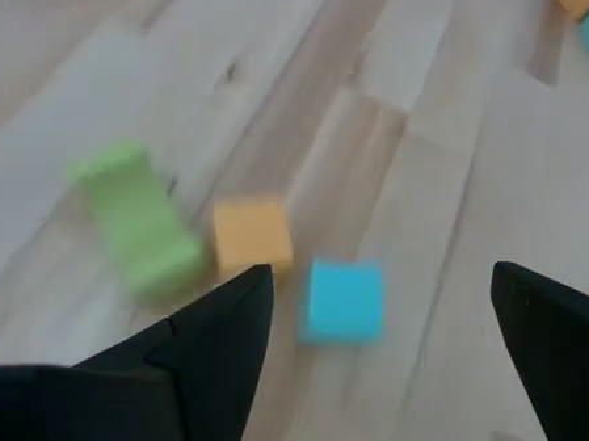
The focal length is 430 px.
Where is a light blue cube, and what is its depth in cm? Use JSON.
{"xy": [343, 301], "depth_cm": 16.7}
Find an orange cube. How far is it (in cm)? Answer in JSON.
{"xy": [252, 235], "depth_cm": 16.9}
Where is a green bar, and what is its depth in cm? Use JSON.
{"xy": [135, 221], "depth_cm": 17.7}
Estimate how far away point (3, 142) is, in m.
0.193
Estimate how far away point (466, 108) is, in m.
0.265
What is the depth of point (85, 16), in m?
0.231
